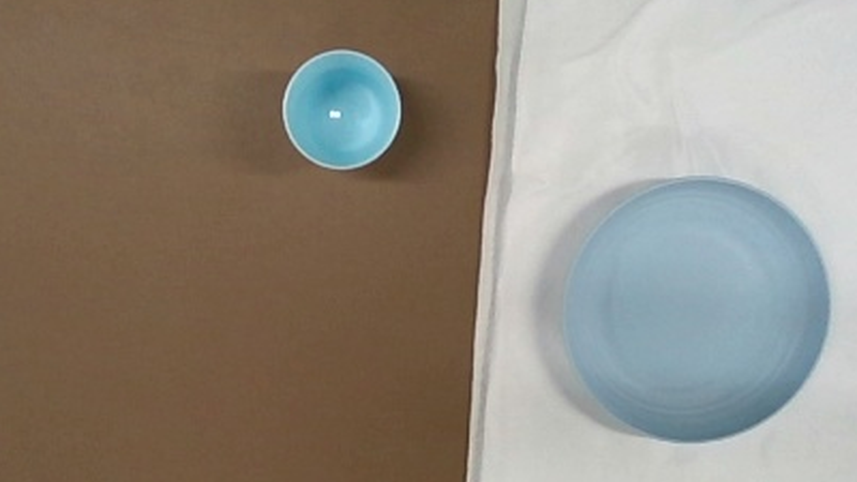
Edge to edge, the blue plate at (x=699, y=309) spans 19.9 centimeters.
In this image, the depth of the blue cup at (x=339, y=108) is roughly 60.7 centimeters.
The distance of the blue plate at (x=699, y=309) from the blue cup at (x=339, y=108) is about 30.9 centimeters.
